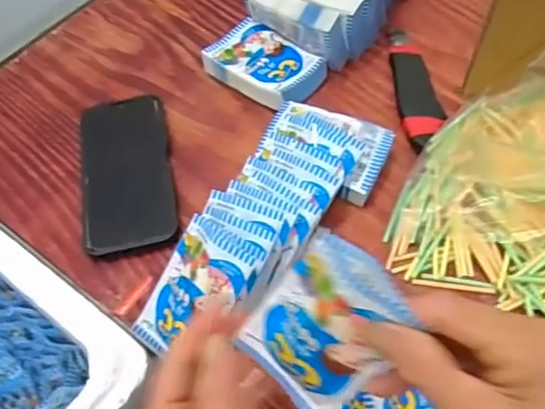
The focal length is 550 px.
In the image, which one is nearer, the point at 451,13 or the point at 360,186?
the point at 360,186

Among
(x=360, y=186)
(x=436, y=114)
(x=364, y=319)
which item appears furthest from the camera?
(x=436, y=114)

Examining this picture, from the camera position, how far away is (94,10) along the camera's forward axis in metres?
0.636

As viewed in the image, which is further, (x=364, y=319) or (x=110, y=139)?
(x=110, y=139)

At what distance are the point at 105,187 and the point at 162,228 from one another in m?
0.068

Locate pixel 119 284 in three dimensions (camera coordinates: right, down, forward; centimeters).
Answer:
(-12.3, 6.4, 44.4)

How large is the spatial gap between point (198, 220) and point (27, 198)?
0.638ft

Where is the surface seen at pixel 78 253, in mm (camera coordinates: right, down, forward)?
(-163, 41, 464)

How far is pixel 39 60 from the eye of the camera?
59.5 centimetres

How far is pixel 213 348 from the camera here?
0.290m

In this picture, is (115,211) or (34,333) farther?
(34,333)

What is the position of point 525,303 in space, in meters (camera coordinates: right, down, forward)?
(0.184, 0.072, 0.403)

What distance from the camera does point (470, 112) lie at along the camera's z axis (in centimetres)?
47.6

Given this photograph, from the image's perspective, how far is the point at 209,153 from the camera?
510 millimetres

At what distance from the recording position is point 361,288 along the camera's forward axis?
0.239 meters

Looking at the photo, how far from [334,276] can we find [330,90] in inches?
13.31

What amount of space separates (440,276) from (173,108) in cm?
29.1

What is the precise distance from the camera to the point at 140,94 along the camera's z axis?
54.8 cm

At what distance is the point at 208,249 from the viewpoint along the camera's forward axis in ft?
1.267

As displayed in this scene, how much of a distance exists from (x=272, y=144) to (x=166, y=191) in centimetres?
10.2

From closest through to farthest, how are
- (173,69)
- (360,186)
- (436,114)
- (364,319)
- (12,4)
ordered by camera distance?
(364,319)
(360,186)
(436,114)
(173,69)
(12,4)

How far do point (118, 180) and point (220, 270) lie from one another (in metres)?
0.157

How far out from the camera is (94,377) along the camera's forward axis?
0.384 metres
